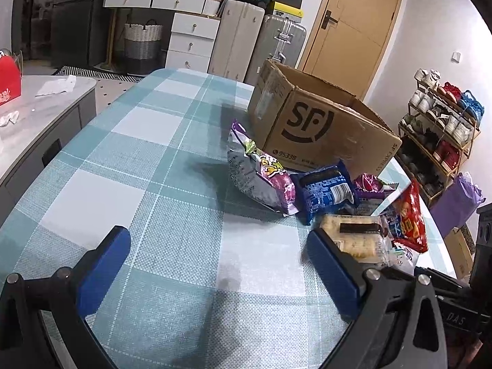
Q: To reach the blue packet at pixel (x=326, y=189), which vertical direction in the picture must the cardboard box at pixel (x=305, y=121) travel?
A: down
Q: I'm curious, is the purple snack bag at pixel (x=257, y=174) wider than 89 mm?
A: No
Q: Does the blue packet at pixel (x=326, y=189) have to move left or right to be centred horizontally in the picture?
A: left
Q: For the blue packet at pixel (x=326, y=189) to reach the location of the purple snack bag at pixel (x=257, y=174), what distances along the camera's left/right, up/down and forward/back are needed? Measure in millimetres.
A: 92 to the left / 20 up / 31 back
